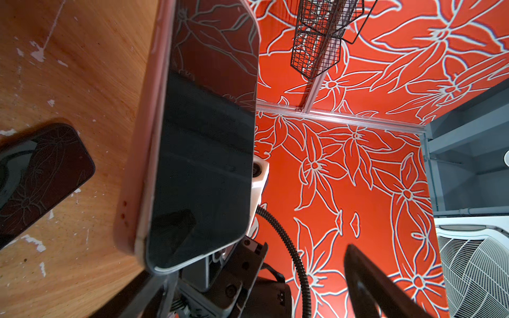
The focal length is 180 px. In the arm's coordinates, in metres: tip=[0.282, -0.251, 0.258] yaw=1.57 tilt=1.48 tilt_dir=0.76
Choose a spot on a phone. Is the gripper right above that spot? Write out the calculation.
Phone: at (184, 206)
Spot straight below the gripper: (257, 256)
Gap right in the image ≈ 0.019 m (measured parallel to the ground, though from here the point appears left of the landing spot)
Gap up in the image ≈ 0.026 m
Image right, in the arm's axes = (cos(yaw), sin(yaw)) = (cos(1.57), sin(1.57)) = (0.001, 1.000)
Image up, in the arm's axes = (-sin(yaw), cos(yaw)) = (-1.000, 0.001)
Move = gap right × image right + gap up × image up = 0.019 × (0.001, 1.000) + 0.026 × (-1.000, 0.001) = (-0.026, 0.019) m
New position = tip + move = (0.282, -0.251) + (-0.026, 0.019) = (0.256, -0.232) m
Length of the move = √((-0.026)² + 0.019²) = 0.032 m
Lined up (within 0.02 m)? 0.032 ≥ 0.02, so no
